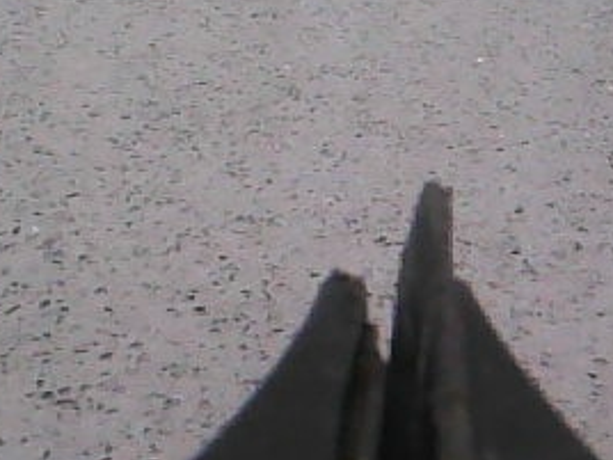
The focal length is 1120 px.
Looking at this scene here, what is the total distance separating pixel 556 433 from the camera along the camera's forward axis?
0.287 ft

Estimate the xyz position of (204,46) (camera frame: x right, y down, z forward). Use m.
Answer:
(-0.033, -0.060, 0.367)

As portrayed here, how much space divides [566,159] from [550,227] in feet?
0.13

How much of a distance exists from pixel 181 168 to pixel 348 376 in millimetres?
206

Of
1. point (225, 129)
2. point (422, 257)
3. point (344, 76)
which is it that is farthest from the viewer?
point (344, 76)

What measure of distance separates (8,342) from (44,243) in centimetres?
3.5

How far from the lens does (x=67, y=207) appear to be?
281mm

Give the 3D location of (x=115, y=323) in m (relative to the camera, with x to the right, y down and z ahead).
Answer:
(-0.040, 0.019, 0.245)

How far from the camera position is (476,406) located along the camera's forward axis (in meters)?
0.09

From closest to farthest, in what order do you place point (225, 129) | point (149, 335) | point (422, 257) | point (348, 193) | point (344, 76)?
point (422, 257)
point (149, 335)
point (348, 193)
point (225, 129)
point (344, 76)

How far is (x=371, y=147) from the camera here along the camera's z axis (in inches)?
12.40

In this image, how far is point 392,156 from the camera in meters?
0.31

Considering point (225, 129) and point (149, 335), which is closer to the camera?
point (149, 335)

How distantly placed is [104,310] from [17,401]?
0.03m

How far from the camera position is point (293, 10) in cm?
39.9

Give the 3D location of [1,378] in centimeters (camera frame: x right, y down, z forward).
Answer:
(-5.9, 2.8, 22.9)

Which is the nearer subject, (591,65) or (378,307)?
(378,307)

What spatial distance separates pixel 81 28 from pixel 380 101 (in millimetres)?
106

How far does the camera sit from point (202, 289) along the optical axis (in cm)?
25.6

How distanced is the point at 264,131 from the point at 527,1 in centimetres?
15.5

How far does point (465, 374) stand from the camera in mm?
96

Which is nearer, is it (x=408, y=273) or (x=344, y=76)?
(x=408, y=273)

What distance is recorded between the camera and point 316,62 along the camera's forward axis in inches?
14.25
